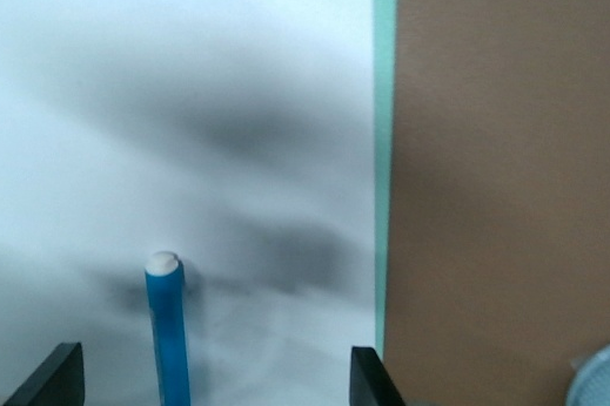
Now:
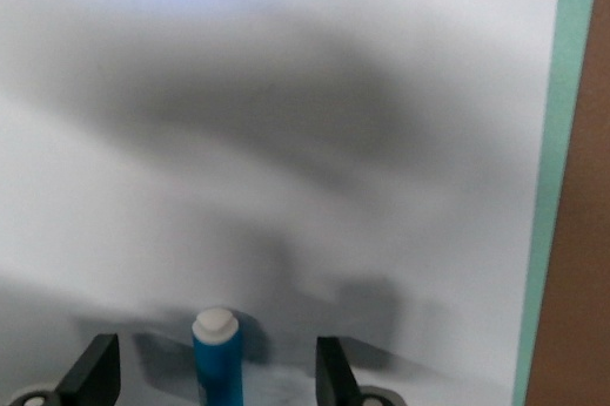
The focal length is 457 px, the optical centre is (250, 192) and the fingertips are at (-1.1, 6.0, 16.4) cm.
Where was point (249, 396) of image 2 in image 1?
[190, 323]
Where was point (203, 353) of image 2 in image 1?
[152, 293]
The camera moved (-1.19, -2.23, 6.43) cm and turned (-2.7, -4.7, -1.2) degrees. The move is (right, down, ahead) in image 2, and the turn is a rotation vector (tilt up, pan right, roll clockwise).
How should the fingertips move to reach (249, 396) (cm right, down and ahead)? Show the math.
Same point in image 1: (190, 323)
Lens distortion: small
Without the rotation = (190, 323) rotated by (2.7, 4.7, 1.2) degrees = (226, 298)
Shift in y = 298 - 396 = -98 px
Pixels from centre = 298 - 192 = 106 px
Depth = (focal length · move down - pixels from centre · move ahead) / shift = (457 · (-2.23) - 106 · 6.43) / (-98) = (-1019.11 - 681.58) / (-98) = -1700.69 / (-98) = 17.4 cm
Right of the camera = (x - centre x) · depth / focal length = (249 - 250) · 17.4 / 457 = 0.0 cm
Down from the camera = (y - centre y) · depth / focal length = (396 - 192) · 17.4 / 457 = 7.8 cm
From the fingertips = (right, down, depth) - fingertips = (0.0, 7.8, 17.4) - (-1.1, 6.0, 16.4) = (1.1, 1.8, 1.0) cm
Between the fingers? no
